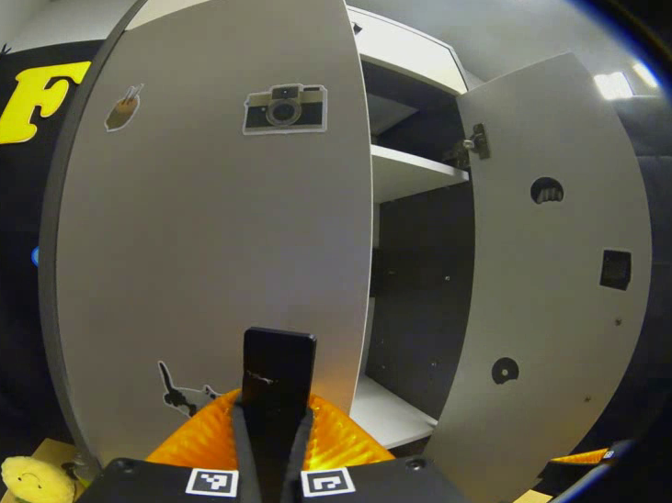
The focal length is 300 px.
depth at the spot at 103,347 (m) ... 0.135
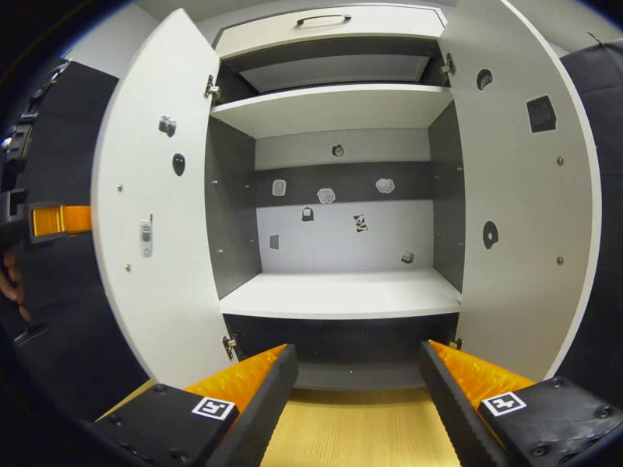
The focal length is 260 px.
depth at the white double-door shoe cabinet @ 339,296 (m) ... 0.489
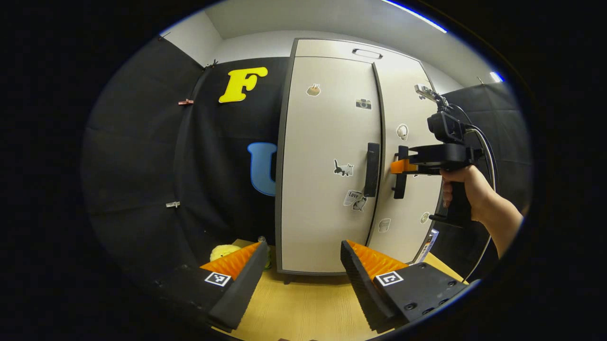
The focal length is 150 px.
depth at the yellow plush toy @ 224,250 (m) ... 0.531
